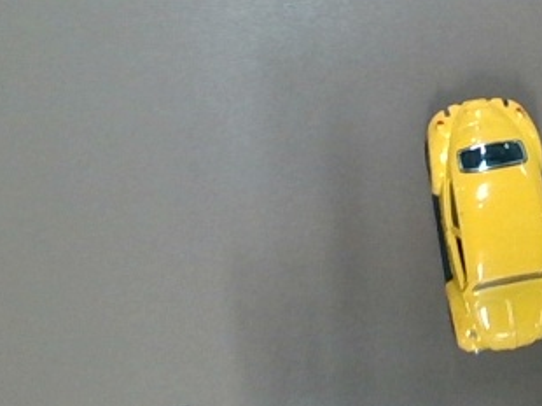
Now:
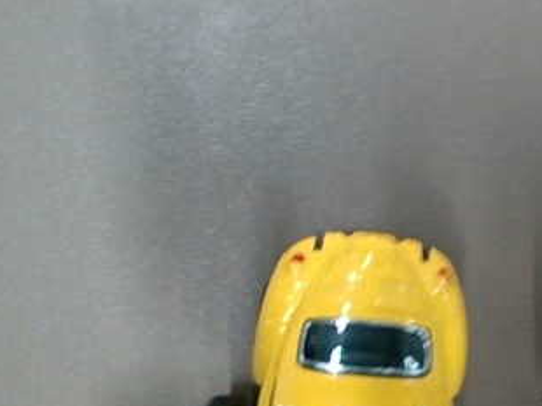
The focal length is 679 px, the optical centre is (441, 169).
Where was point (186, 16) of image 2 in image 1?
out of view
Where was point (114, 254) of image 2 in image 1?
out of view
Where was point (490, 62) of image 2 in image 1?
out of view
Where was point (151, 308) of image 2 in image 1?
out of view
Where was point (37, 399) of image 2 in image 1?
out of view
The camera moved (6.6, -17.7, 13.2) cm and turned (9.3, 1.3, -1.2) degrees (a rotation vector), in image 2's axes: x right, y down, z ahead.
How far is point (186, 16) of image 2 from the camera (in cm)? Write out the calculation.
In image 1: out of view, so can't triangulate
Depth by eye ~ 16.0 cm
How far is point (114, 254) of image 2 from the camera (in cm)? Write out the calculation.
In image 1: out of view, so can't triangulate
Depth by eye ~ 15.7 cm
